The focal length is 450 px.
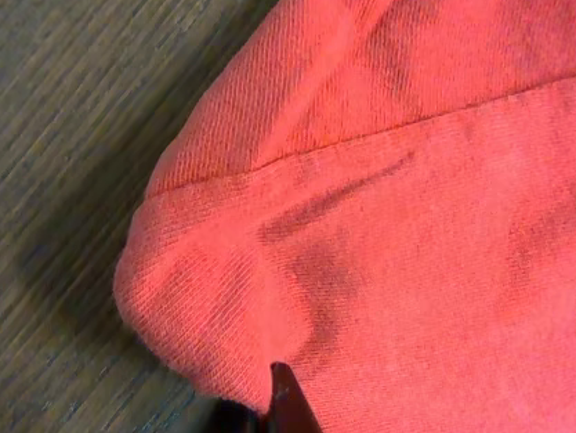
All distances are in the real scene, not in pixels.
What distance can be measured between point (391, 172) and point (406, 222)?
0.01m

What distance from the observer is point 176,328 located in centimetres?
8.0

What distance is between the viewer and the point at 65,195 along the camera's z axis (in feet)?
0.31

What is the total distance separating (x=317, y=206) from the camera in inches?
3.65

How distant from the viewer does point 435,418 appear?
100mm

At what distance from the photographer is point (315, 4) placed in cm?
8.8

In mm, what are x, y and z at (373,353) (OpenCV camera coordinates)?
(18, 30, 97)

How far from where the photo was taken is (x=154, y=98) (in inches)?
3.73

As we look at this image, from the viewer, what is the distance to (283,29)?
0.09 metres

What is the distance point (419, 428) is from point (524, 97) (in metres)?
0.08

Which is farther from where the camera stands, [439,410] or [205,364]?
[439,410]

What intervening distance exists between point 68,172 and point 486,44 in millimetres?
93

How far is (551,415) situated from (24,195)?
12.7 cm

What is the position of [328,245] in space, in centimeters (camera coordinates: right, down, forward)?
(0.8, 0.6, 9.3)

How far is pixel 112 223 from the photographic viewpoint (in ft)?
0.31

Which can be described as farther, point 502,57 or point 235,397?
point 502,57

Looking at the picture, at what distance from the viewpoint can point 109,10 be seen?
3.66 inches

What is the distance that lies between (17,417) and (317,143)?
0.09m

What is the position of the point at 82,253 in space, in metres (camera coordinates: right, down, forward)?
(-0.044, 0.008, 0.094)
